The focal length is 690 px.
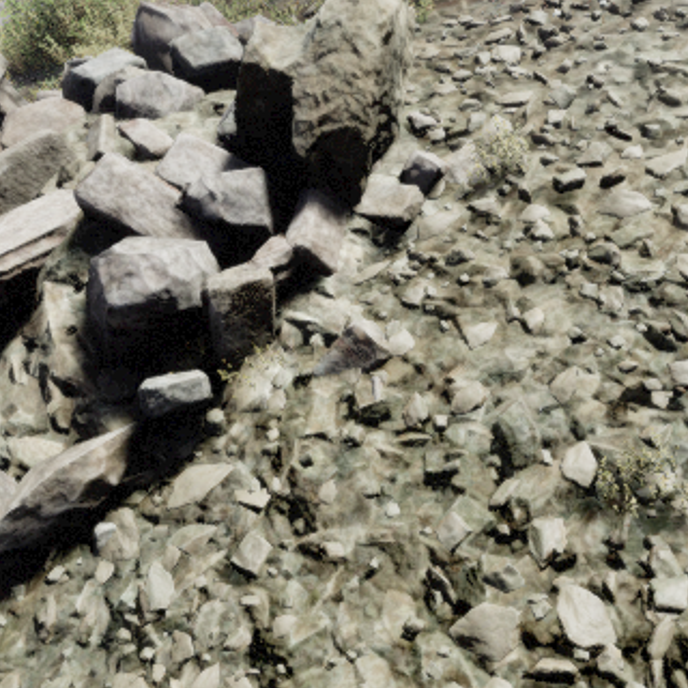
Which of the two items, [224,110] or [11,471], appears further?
[224,110]

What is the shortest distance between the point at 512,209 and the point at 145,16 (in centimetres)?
321

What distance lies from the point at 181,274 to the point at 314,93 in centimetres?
111

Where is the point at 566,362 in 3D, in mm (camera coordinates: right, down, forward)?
(961, 80, 2848)

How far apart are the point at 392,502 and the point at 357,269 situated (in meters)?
1.36

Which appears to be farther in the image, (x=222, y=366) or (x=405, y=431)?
(x=222, y=366)

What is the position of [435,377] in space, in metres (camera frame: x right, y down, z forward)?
(0.42, 0.15, 3.06)

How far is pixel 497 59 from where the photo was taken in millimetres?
4421

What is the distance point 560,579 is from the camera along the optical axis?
2309 millimetres

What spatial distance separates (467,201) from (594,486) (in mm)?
1825

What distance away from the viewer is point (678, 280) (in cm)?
288

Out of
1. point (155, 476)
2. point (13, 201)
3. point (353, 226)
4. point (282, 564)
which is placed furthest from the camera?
point (13, 201)

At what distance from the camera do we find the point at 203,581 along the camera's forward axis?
9.41ft

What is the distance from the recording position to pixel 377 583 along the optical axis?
2.58m

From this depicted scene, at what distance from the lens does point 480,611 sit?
91.4 inches

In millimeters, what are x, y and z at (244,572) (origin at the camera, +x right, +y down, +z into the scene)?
(-388, 931, 2821)

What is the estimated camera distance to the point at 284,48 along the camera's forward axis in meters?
3.67

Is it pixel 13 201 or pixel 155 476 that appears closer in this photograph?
pixel 155 476

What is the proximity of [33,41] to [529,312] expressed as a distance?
6.68m

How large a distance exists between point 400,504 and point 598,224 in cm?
167

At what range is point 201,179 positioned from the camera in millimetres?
3620

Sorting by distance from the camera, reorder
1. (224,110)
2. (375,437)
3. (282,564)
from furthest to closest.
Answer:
1. (224,110)
2. (375,437)
3. (282,564)

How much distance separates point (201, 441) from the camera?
11.0 feet
